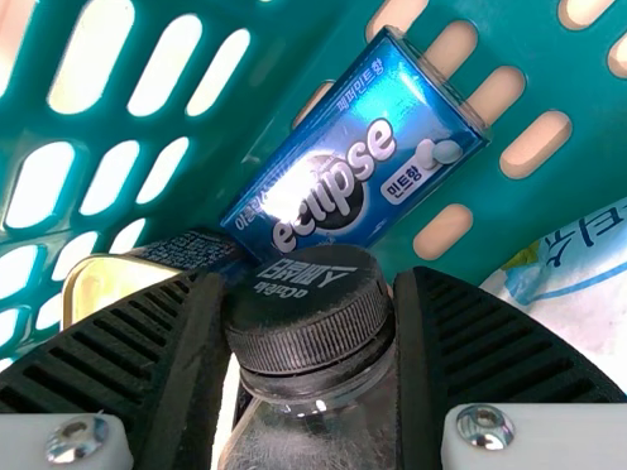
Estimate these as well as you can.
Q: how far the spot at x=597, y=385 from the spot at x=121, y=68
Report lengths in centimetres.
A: ~10.3 cm
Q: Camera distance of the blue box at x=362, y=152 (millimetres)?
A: Roughly 128 mm.
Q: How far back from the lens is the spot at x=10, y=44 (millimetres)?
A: That's 78 mm.
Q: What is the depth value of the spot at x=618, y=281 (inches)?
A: Close to 4.3 in.
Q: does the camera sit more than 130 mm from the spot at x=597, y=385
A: No.
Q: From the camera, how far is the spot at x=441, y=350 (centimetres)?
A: 9.0 cm.
